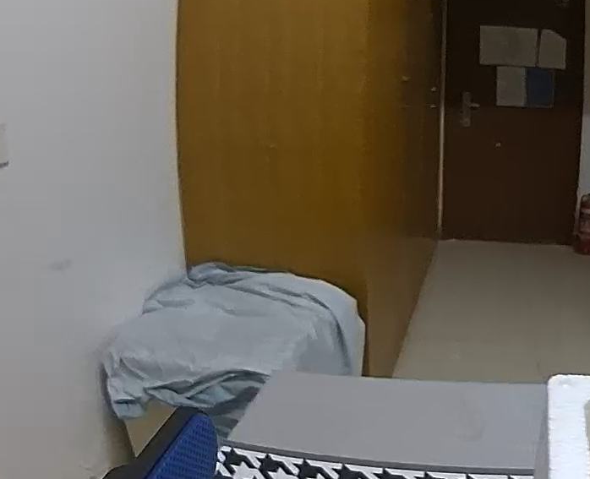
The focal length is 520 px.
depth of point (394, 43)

1.71 m

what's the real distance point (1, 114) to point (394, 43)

1.30 m

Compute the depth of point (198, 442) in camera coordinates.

0.11 m

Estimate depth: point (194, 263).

1.65 m

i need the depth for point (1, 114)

0.91 m

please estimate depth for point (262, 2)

1.37 m

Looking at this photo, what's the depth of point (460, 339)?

2.25 m

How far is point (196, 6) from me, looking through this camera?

1.44 m

